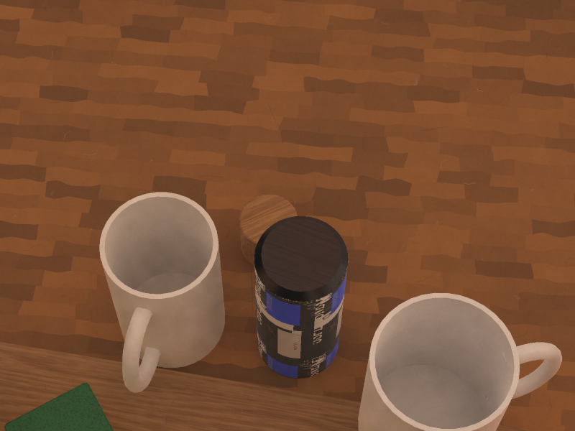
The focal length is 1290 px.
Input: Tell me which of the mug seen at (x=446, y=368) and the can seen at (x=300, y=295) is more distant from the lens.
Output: The mug
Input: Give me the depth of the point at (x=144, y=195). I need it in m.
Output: 0.763 metres
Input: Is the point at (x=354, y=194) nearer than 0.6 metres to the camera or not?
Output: No
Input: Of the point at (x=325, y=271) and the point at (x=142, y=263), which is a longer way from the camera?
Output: The point at (x=142, y=263)
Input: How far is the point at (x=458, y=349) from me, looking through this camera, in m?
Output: 0.791 metres
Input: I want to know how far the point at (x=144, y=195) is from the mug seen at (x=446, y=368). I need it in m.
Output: 0.225 metres
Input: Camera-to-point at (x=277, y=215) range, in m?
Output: 0.842 metres
